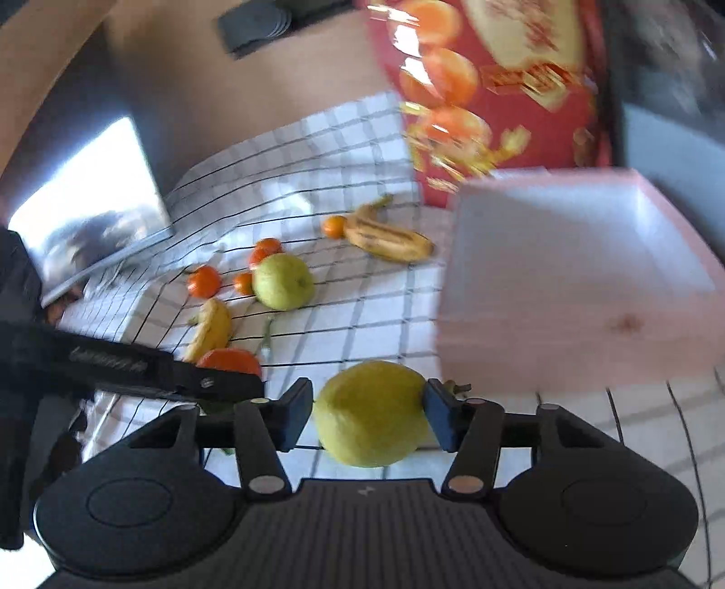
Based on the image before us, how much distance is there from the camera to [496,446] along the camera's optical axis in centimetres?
6.8

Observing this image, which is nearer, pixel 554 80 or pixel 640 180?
pixel 640 180

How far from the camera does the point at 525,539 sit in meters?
0.040

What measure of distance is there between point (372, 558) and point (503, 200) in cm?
31.3

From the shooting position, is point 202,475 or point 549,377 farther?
point 549,377

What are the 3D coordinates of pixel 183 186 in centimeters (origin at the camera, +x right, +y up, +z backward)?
(-33.2, 21.8, -51.9)

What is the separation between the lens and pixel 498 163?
325 millimetres

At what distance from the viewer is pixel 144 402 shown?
0.295m

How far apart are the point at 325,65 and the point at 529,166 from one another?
309 mm

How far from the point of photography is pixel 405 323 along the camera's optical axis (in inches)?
10.75

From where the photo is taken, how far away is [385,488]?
2.18 inches

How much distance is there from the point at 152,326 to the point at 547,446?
48.1 cm

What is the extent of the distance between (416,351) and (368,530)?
204mm

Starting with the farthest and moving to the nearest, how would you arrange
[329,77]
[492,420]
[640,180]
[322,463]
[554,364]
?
[329,77] → [640,180] → [322,463] → [554,364] → [492,420]

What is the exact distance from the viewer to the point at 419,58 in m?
0.290

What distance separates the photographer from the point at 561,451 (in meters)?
0.060

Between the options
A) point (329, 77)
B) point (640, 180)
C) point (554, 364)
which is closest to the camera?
point (554, 364)

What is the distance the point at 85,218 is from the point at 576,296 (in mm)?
751

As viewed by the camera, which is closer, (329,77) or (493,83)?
(493,83)

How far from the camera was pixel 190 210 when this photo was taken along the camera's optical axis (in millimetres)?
519

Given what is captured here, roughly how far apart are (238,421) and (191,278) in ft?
1.332

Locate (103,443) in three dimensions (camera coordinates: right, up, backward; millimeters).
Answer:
(-285, -148, -260)

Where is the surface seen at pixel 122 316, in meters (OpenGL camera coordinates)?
(-0.368, -0.014, -0.410)
